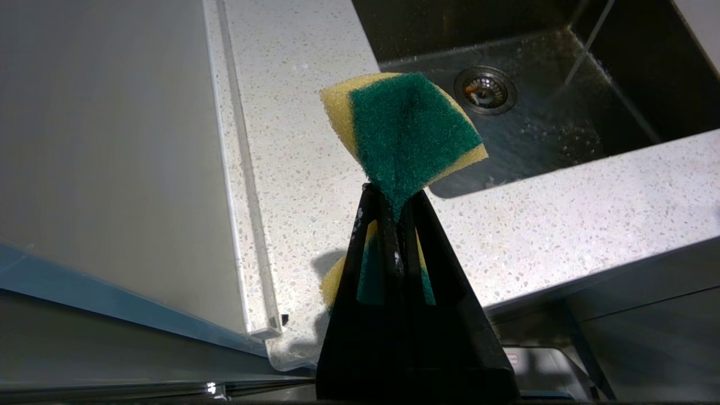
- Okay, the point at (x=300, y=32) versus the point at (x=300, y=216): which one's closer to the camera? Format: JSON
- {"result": "point at (x=300, y=216)"}
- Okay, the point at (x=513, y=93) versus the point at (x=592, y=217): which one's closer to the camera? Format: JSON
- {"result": "point at (x=592, y=217)"}
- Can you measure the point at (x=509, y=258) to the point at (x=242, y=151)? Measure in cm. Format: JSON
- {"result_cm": 24.6}
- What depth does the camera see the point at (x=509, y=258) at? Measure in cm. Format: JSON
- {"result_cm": 30.6}
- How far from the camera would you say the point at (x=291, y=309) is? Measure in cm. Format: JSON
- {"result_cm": 29.4}
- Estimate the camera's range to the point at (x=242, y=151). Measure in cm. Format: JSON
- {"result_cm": 32.0}
